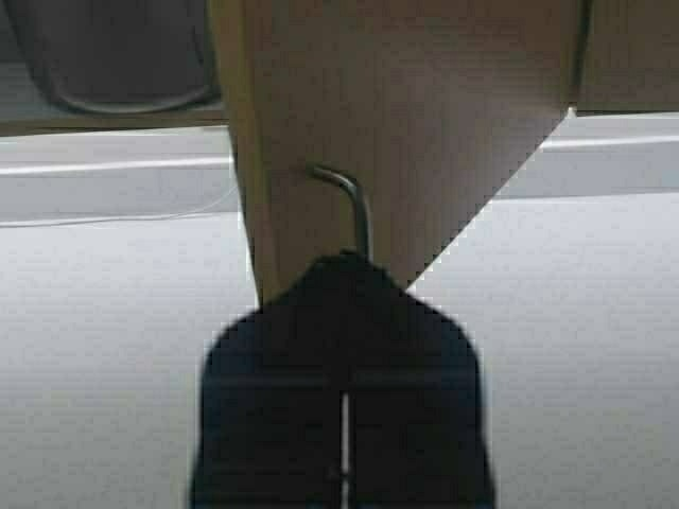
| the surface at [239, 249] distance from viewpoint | 94 cm. |
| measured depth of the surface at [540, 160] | 92 cm. |
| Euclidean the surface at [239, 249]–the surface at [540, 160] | 43 cm. |
